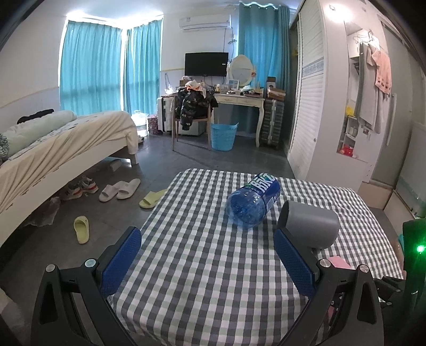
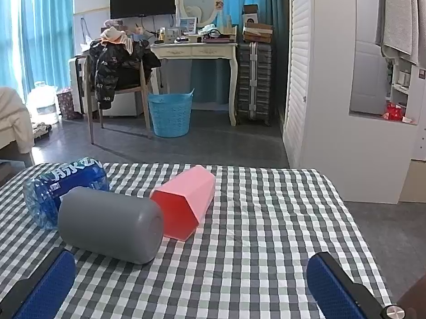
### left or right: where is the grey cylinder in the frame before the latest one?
right

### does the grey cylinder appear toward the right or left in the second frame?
left

